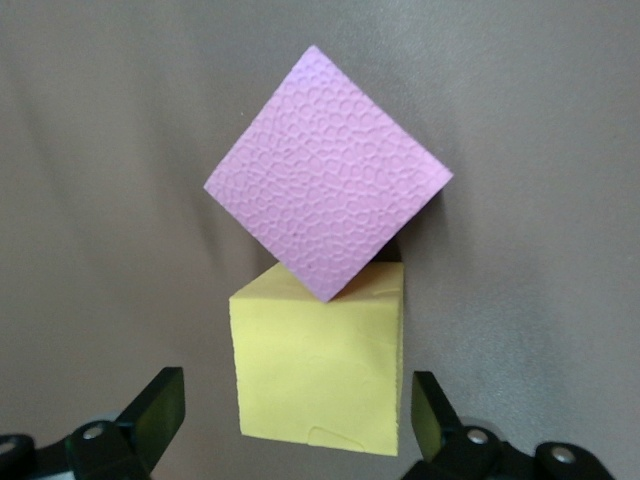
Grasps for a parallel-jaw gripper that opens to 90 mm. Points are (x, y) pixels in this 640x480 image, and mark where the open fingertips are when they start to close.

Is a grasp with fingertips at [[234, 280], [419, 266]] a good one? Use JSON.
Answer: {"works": true}

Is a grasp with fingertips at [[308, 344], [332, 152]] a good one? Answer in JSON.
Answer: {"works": false, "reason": "too_narrow"}

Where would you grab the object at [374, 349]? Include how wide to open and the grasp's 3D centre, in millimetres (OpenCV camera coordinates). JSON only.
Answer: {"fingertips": [[228, 255], [422, 253]], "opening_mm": 84, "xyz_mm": [-1, 4, 163]}

